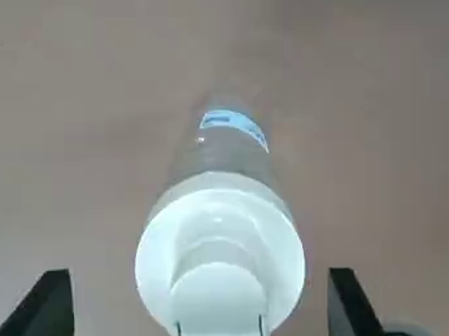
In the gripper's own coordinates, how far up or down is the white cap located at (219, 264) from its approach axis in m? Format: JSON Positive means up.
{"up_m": 0.013}
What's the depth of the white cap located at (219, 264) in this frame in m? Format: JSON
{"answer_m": 0.136}
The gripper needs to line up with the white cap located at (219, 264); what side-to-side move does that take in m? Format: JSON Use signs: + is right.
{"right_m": 0.005}
